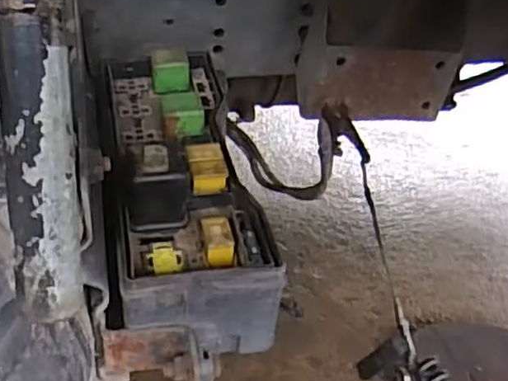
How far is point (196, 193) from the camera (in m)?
0.393
